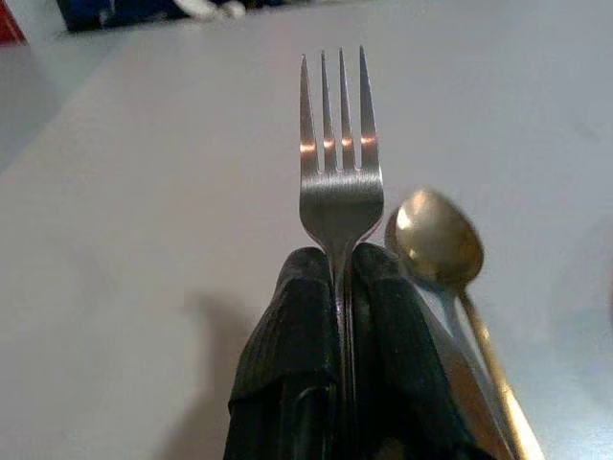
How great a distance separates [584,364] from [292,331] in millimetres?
133

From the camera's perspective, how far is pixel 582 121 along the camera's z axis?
10.34 inches

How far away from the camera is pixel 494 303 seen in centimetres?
16.2

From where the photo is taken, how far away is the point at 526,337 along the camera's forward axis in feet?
0.49

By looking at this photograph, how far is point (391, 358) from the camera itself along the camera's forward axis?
0.06 meters

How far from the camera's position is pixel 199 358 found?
155mm

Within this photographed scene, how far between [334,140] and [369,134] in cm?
1.1

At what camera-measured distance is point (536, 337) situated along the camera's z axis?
151 mm

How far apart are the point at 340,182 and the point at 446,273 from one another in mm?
82

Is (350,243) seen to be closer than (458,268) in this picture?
Yes

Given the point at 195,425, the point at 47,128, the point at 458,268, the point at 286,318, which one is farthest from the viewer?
the point at 47,128

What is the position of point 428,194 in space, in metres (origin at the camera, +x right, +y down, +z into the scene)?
(0.063, -0.018, 0.209)

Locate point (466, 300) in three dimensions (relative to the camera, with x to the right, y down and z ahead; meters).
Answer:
(0.065, 0.030, 0.162)

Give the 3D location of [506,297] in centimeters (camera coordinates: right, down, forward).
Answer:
(8.3, 2.9, 16.4)

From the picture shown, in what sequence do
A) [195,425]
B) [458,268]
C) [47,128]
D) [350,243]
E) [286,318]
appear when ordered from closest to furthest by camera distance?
[286,318] < [350,243] < [195,425] < [458,268] < [47,128]

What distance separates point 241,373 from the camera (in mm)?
65

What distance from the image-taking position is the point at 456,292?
16.5 centimetres

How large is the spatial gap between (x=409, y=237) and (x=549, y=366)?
0.253 ft

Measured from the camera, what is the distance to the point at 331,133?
12.8 centimetres

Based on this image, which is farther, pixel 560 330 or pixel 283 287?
pixel 560 330

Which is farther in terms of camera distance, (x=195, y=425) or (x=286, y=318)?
(x=195, y=425)

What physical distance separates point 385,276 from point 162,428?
10.8cm

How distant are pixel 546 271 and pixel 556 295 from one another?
0.01 meters
